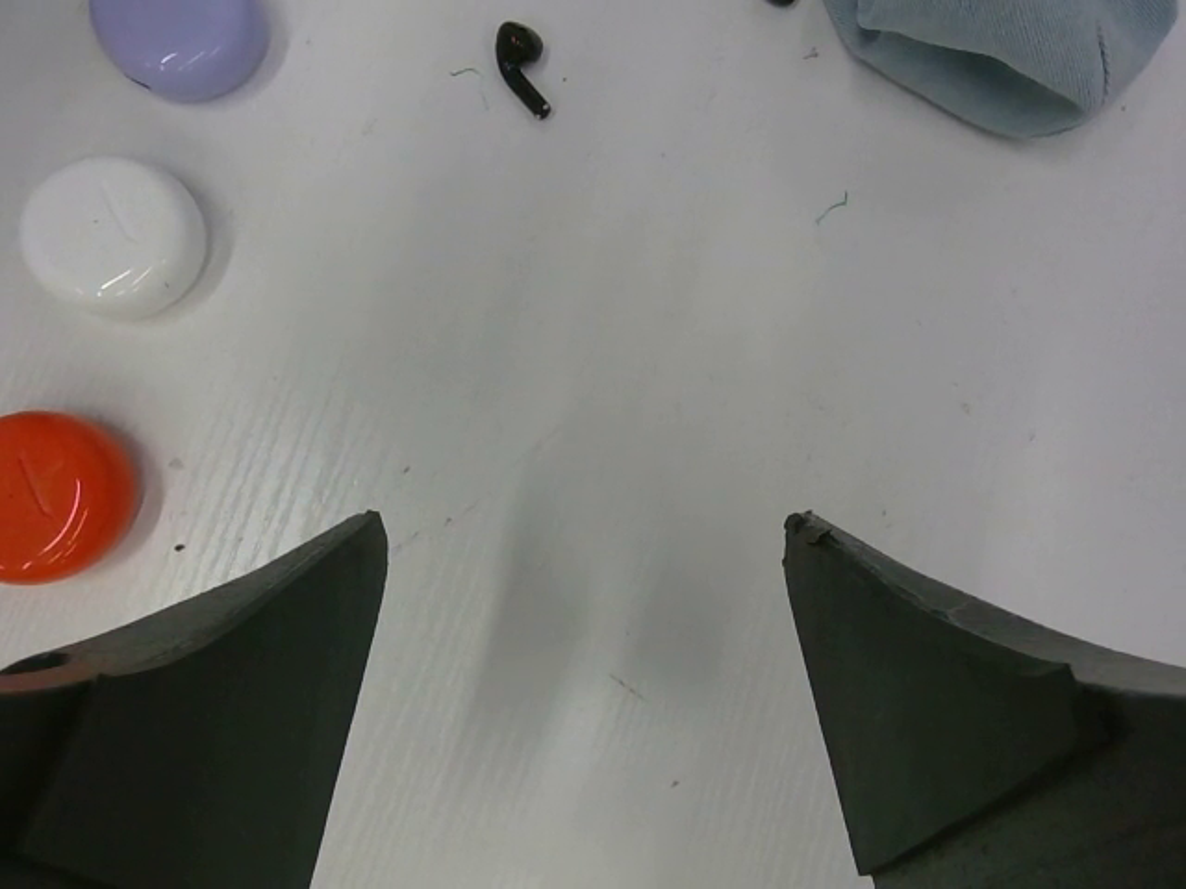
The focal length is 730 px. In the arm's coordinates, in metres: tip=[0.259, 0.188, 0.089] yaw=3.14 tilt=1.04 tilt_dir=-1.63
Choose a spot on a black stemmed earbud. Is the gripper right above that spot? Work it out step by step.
Black stemmed earbud: at (517, 62)
Spot straight below the gripper: (561, 538)
Error right in the image ≈ -0.016 m
Error up in the image ≈ 0.158 m
Image right, in the arm's axes = (cos(yaw), sin(yaw)) = (cos(3.14), sin(3.14)) = (-1.000, 0.002)
Image up, in the arm's axes = (-sin(yaw), cos(yaw)) = (-0.002, -1.000)
Move = error right × image right + error up × image up = -0.016 × (-1.000, 0.002) + 0.158 × (-0.002, -1.000) = (0.016, -0.158) m
Goal = tip + move = (0.259, 0.188) + (0.016, -0.158) = (0.275, 0.030) m
Distance to move = √(0.016² + (-0.158)²) = 0.159 m
Lined up (within 0.02 m)? 0.159 ≥ 0.02, so no
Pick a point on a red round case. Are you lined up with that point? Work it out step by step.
Red round case: at (56, 493)
Spot straight below the gripper: (561, 538)
Error right in the image ≈ -0.140 m
Error up in the image ≈ 0.011 m
Image right, in the arm's axes = (cos(yaw), sin(yaw)) = (cos(3.14), sin(3.14)) = (-1.000, 0.002)
Image up, in the arm's axes = (-sin(yaw), cos(yaw)) = (-0.002, -1.000)
Move = error right × image right + error up × image up = -0.140 × (-1.000, 0.002) + 0.011 × (-0.002, -1.000) = (0.140, -0.011) m
Goal = tip + move = (0.259, 0.188) + (0.140, -0.011) = (0.399, 0.177) m
Distance to move = √(0.140² + (-0.011)²) = 0.140 m
Lined up (within 0.02 m)? 0.140 ≥ 0.02, so no
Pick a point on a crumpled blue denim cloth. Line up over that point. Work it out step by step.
Crumpled blue denim cloth: at (1001, 56)
Spot straight below the gripper: (561, 538)
Error right in the image ≈ 0.130 m
Error up in the image ≈ 0.142 m
Image right, in the arm's axes = (cos(yaw), sin(yaw)) = (cos(3.14), sin(3.14)) = (-1.000, 0.002)
Image up, in the arm's axes = (-sin(yaw), cos(yaw)) = (-0.002, -1.000)
Move = error right × image right + error up × image up = 0.130 × (-1.000, 0.002) + 0.142 × (-0.002, -1.000) = (-0.130, -0.142) m
Goal = tip + move = (0.259, 0.188) + (-0.130, -0.142) = (0.129, 0.046) m
Distance to move = √((-0.130)² + (-0.142)²) = 0.193 m
Already lined up (within 0.02 m)? 0.193 ≥ 0.02, so no
